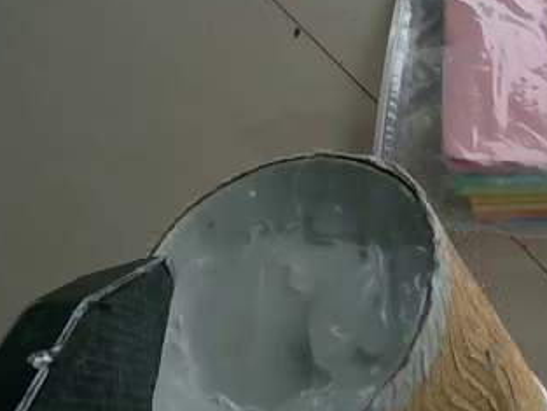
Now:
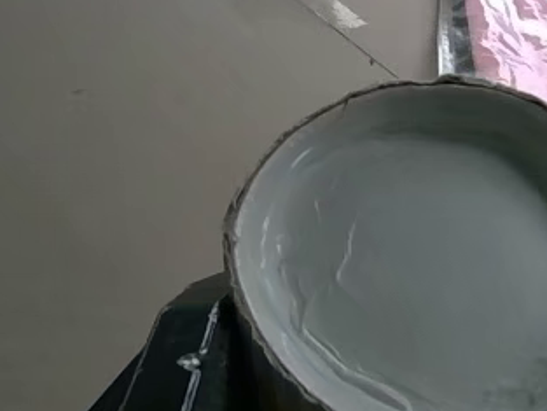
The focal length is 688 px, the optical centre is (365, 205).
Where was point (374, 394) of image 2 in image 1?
moved
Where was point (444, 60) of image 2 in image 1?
[399, 29]
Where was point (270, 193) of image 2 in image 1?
moved
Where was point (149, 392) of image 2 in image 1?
on the gripper
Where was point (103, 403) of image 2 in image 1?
on the gripper
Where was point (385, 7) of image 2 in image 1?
out of view
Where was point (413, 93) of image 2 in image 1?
moved
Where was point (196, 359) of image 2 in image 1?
on the gripper
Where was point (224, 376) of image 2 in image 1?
on the gripper
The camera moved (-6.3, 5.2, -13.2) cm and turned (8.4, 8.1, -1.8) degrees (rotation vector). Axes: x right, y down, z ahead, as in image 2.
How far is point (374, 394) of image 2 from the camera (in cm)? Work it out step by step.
Match in image 1: it moved, so can't triangulate
Depth by eye ≈ 7.3 cm
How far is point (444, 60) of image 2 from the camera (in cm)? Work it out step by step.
Match in image 1: (399, 29)
Lens distortion: small
Without the rotation = (399, 29) rotated by (-8.4, -8.1, 1.8) degrees = (306, 133)
Disparity in x = 306 − 444 = -138 px
Pixels from centre = 306 − 365 = -59 px
Depth = (focal length × move right − pixels from centre × move ahead) / disparity = (688 × (-6.3) − (-59) × (-13.2)) / (-138) = (-4334.4 − 778.8) / (-138) = -5113.2 / (-138) = 37.1 cm
